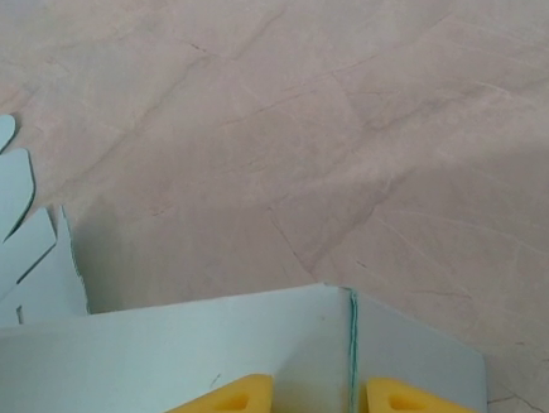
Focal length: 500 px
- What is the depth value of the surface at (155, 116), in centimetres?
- Approx. 32.9 cm.
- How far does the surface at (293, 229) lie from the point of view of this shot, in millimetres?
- Approx. 234 mm.
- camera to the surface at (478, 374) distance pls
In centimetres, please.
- Approx. 15.8 cm.
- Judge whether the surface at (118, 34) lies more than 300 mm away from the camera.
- Yes.
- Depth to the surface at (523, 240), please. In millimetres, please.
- Approx. 172 mm.
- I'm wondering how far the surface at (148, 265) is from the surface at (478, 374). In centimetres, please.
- Approx. 18.8 cm.
